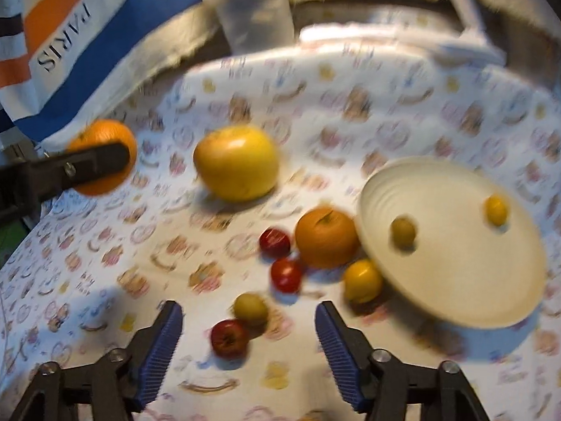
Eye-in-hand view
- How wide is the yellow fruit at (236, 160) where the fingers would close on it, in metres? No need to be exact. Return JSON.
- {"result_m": 0.08}
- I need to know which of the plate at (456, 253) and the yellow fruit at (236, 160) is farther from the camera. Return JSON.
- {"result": "yellow fruit"}
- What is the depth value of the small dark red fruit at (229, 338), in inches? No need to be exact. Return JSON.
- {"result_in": 6}
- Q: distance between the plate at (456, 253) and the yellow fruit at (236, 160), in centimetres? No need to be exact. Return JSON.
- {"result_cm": 22}
